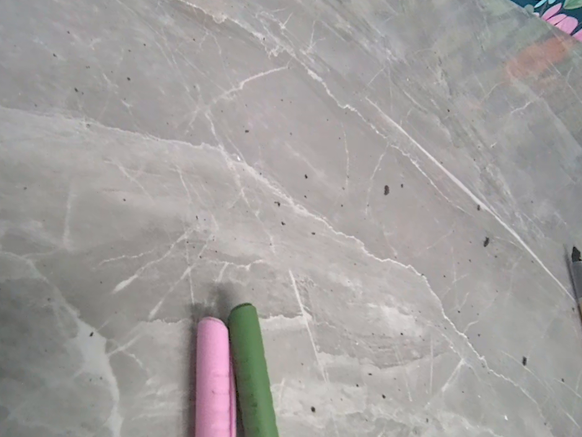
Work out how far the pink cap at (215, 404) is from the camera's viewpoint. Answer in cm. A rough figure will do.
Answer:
15
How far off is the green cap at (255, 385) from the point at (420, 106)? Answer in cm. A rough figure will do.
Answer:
25
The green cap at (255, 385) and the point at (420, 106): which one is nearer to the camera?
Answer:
green cap at (255, 385)
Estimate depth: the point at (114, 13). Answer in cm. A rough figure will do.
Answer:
19
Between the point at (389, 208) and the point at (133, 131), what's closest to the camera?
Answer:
point at (133, 131)
